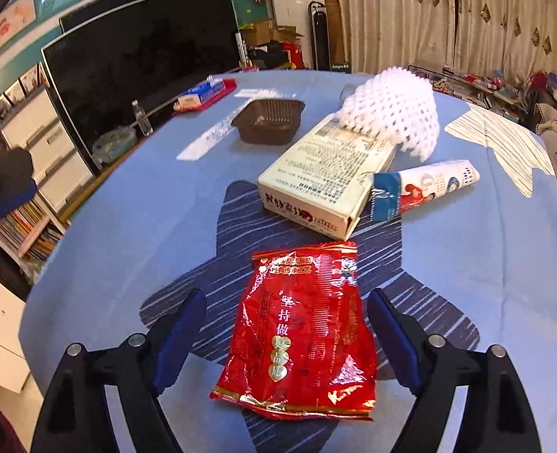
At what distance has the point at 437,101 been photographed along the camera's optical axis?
0.26 metres

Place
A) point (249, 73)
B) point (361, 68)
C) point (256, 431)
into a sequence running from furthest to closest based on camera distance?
point (361, 68) → point (249, 73) → point (256, 431)

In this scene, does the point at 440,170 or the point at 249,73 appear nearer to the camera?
the point at 440,170

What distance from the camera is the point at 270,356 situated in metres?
0.11

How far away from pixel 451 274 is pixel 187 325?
0.529 ft

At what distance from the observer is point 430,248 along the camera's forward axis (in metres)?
0.14

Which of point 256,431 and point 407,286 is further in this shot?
point 407,286

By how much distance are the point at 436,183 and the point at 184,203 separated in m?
0.22

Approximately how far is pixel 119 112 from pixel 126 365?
65.02 inches

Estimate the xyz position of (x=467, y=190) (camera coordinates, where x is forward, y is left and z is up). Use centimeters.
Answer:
(17.2, -17.6, 3.5)

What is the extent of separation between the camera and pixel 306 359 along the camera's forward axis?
4.16 inches

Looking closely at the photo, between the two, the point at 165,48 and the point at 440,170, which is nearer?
the point at 440,170

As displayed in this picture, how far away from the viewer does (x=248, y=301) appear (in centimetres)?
13.2

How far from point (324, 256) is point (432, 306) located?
0.256 ft

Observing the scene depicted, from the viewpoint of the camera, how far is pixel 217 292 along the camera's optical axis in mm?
152

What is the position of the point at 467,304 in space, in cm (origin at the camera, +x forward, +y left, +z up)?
(11.4, -12.3, -5.1)

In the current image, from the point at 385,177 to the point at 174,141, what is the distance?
0.28 meters

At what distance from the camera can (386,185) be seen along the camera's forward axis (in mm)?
149

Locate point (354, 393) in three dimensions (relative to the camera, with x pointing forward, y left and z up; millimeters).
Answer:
(91, -36, -80)

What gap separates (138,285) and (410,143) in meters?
0.25

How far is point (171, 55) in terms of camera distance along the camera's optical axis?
1246 millimetres

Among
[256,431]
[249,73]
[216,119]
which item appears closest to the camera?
[256,431]

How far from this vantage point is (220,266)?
0.16 metres
